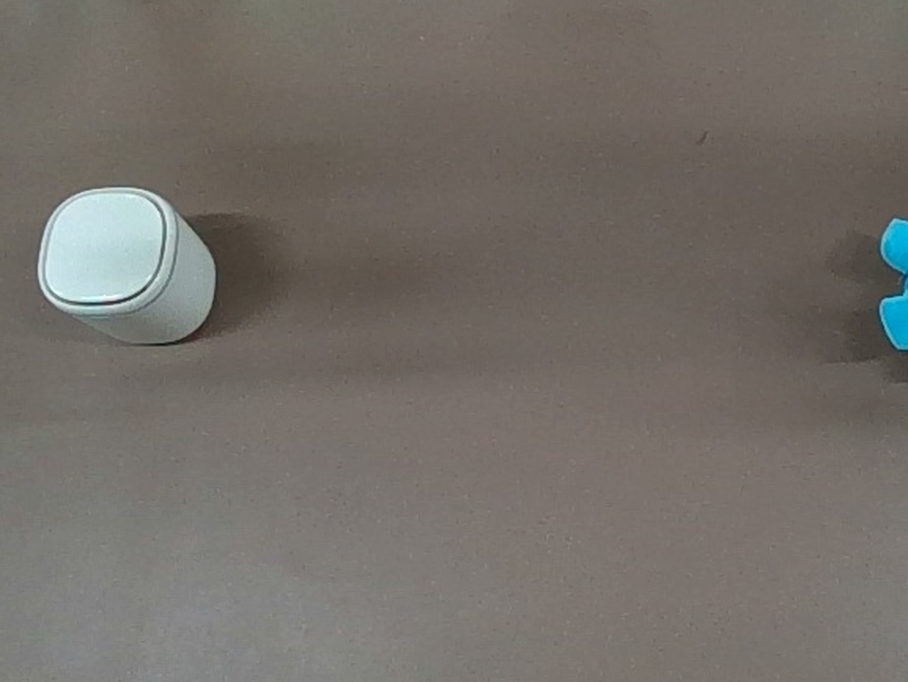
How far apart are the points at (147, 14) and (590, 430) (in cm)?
74.9
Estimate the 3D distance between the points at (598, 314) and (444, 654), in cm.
37.6
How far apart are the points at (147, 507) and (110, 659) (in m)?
0.14
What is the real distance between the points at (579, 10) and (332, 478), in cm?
61.2
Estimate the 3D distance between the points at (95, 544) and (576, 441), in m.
0.50
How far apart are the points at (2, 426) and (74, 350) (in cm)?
10.4
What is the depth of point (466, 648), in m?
1.00
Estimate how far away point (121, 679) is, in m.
1.00
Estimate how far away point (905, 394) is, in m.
1.09
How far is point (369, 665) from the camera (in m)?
1.00
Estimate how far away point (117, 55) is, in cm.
125.1
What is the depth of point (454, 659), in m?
1.00
